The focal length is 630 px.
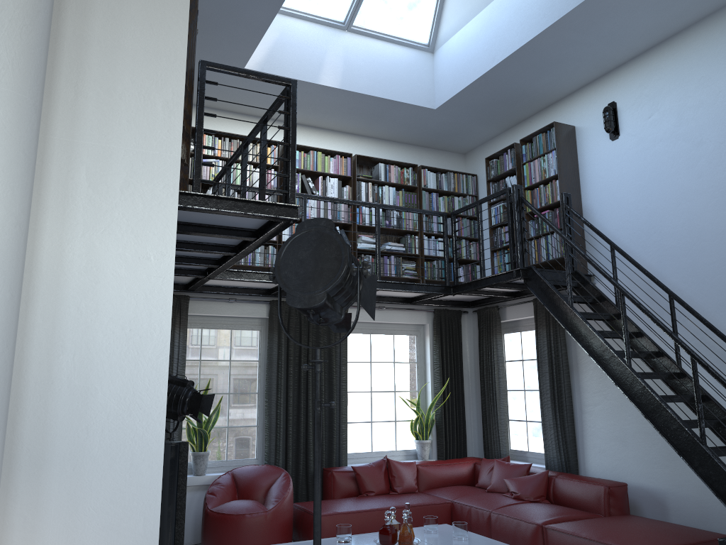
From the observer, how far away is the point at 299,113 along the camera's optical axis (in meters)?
7.22

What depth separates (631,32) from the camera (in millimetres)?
5637

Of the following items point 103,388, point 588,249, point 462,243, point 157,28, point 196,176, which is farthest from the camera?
point 462,243

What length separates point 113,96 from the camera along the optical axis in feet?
6.61

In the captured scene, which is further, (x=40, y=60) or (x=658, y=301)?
(x=658, y=301)

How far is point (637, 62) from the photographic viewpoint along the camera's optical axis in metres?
6.04

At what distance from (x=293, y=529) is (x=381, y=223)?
341 cm

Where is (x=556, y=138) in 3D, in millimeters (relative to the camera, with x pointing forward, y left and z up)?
(6555, -2023, 1132)

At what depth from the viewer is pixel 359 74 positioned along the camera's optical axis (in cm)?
679

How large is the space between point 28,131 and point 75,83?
1.27 feet

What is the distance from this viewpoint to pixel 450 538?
5.10 metres

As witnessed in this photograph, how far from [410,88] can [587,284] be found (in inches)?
113

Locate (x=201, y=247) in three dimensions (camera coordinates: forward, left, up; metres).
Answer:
(4.69, 1.20, 0.00)

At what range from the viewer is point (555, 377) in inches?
255

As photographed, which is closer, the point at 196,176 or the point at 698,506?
the point at 196,176

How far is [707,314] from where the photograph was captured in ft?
16.9

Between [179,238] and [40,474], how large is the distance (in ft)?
9.64

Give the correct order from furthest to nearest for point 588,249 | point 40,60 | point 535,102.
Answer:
point 535,102 > point 588,249 > point 40,60

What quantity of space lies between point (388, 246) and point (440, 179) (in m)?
1.22

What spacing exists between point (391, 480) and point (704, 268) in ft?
11.8

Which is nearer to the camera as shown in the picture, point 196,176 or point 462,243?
point 196,176

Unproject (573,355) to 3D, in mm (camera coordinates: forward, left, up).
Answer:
(6443, -2163, -1113)

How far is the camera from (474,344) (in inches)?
314
